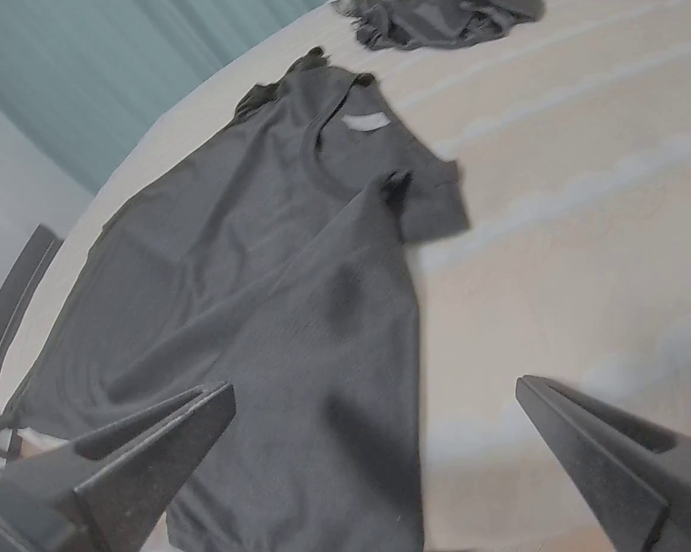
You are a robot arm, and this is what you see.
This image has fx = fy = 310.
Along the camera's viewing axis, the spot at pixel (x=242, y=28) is 123.8 cm out.
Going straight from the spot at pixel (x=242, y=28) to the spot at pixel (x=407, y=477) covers 182.8 cm.
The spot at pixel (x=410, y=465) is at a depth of 10.0 cm.
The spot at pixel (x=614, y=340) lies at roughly 8.3 cm from the camera.
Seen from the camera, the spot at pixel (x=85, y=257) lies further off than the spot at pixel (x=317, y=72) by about 22.2 cm.
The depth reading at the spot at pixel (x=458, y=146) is 16.6 cm.
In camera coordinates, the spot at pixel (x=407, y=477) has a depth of 9.8 cm.
